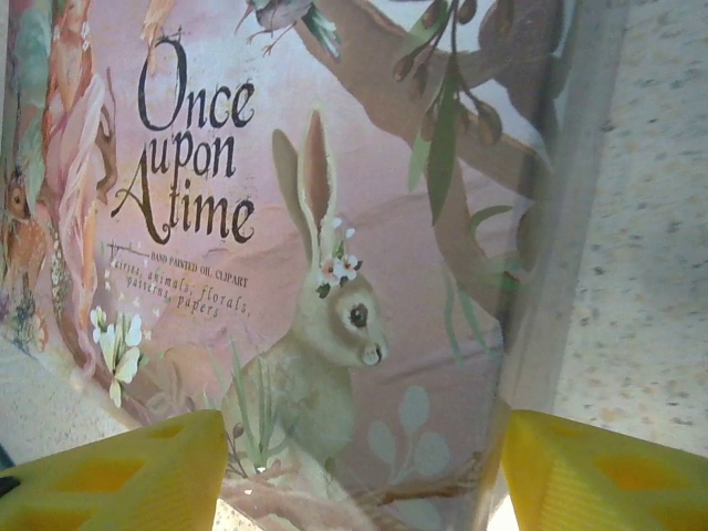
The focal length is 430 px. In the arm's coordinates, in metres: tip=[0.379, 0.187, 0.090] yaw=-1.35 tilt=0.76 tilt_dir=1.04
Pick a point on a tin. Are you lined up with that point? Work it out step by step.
Tin: pixel (332, 221)
Going straight down, the gripper lands at: (362, 430)
Error right in the image ~ -0.001 m
Error up in the image ~ 0.044 m
Image right, in the arm's axes = (cos(yaw), sin(yaw)) = (cos(-1.35), sin(-1.35)) = (0.219, -0.976)
Image up, in the arm's axes = (-sin(yaw), cos(yaw)) = (0.976, 0.219)
Move = error right * image right + error up * image up = -0.001 * (0.219, -0.976) + 0.044 * (0.976, 0.219) = (0.043, 0.011) m
New position = tip + move = (0.379, 0.187) + (0.043, 0.011) = (0.422, 0.198) m
Distance to move = sqrt(0.043**2 + 0.011**2) = 0.044 m
Lined up (within 0.02 m)? 0.044 >= 0.02, so no
